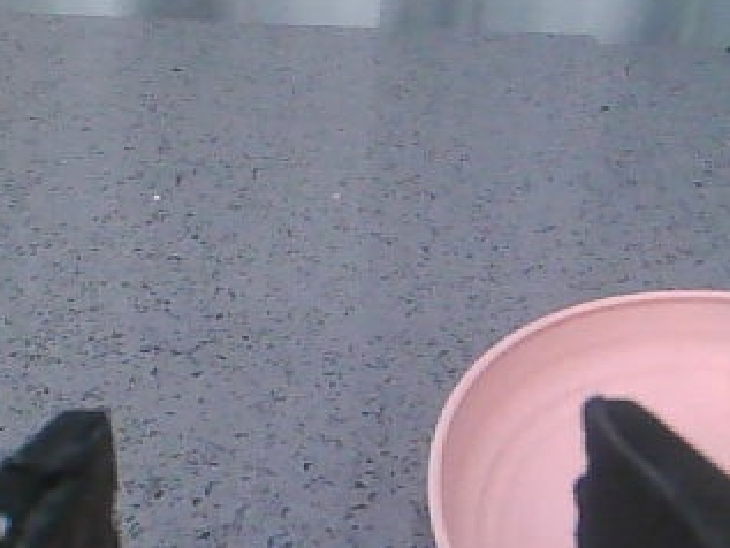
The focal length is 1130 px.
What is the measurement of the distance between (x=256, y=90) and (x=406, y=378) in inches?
9.27

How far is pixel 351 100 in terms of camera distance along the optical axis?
1.828 ft

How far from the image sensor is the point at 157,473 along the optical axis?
1.072 ft

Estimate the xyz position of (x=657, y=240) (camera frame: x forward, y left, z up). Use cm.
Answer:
(46.1, -11.8, 1.4)

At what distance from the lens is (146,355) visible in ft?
1.222

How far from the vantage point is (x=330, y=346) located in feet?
1.262

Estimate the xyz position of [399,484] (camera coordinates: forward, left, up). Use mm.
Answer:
(330, -10, -60)

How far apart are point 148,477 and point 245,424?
35mm

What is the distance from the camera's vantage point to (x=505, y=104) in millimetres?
568

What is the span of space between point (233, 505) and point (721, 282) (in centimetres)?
21.9

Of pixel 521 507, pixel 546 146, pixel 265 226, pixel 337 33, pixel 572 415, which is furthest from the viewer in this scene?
pixel 337 33

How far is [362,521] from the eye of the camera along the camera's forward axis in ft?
1.040

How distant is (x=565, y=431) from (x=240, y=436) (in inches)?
3.82

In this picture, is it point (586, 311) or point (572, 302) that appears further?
point (572, 302)

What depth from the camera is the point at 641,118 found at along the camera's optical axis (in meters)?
0.563

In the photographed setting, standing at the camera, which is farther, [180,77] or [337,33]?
[337,33]

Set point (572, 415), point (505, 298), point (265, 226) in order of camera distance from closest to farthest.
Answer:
1. point (572, 415)
2. point (505, 298)
3. point (265, 226)

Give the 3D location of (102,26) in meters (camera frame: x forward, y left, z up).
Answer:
(0.619, 0.145, 0.137)

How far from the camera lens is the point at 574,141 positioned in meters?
0.535

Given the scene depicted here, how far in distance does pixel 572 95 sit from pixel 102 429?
19.79 inches

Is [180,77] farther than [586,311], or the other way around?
[180,77]

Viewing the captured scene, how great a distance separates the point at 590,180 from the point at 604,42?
180 mm

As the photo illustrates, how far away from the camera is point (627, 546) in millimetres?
101
